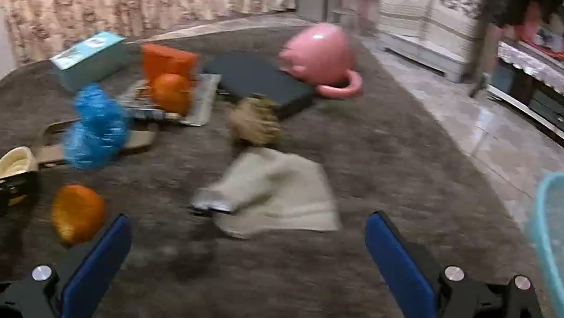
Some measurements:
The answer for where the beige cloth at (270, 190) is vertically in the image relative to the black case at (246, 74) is down.
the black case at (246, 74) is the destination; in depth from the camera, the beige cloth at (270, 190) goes farther
